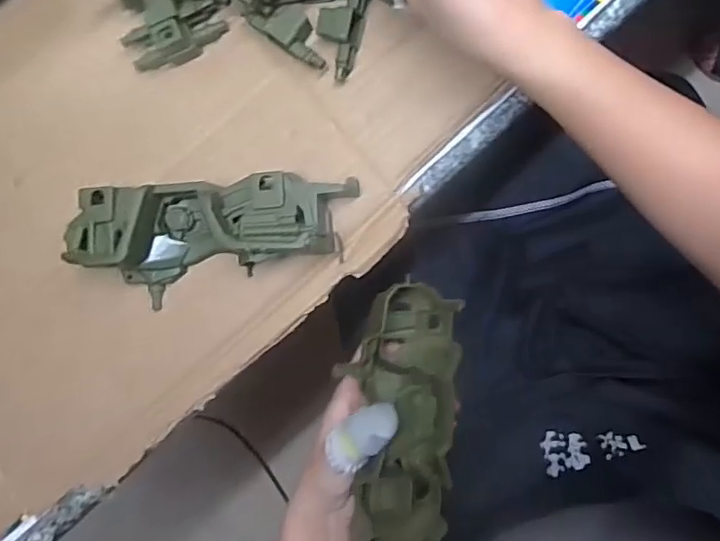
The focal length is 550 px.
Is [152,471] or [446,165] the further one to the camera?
[152,471]

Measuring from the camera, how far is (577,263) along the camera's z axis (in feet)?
1.579

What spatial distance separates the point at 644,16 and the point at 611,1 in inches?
30.35

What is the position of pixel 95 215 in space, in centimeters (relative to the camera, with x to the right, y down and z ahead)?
(-16.8, -3.8, 38.1)

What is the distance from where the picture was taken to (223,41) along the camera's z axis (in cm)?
38.4

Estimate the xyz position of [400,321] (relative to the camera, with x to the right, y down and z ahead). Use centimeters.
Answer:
(2.8, 3.2, 36.7)

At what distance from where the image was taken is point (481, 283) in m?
0.488

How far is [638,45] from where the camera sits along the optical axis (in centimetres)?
96.4

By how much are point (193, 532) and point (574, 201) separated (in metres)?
1.301

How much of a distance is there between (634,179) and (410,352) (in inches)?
7.01

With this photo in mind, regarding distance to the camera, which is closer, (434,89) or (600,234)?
(434,89)

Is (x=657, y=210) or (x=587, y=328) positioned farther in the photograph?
(x=587, y=328)

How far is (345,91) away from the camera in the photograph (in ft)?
1.200

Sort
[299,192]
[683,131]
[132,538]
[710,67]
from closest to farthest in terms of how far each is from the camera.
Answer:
1. [683,131]
2. [299,192]
3. [710,67]
4. [132,538]

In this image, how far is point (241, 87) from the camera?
0.386 metres

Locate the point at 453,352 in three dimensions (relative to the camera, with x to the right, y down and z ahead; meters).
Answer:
(0.062, 0.053, 0.364)

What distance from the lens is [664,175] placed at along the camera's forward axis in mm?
276

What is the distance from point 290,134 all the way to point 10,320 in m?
0.237

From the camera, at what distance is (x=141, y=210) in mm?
359

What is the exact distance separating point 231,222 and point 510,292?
0.838 feet

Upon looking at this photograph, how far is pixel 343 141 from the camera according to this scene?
37.0 cm

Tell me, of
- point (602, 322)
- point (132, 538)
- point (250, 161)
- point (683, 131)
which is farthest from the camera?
point (132, 538)

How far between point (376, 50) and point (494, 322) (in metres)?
0.251
